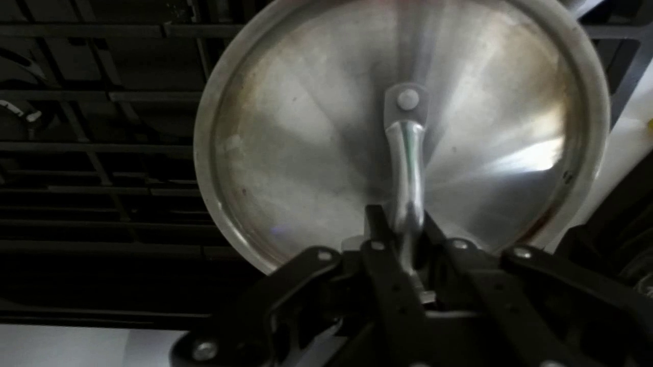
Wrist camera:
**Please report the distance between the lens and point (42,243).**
About 16.1 inches.

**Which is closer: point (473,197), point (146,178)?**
Point (473,197).

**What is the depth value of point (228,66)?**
About 6.2 inches.

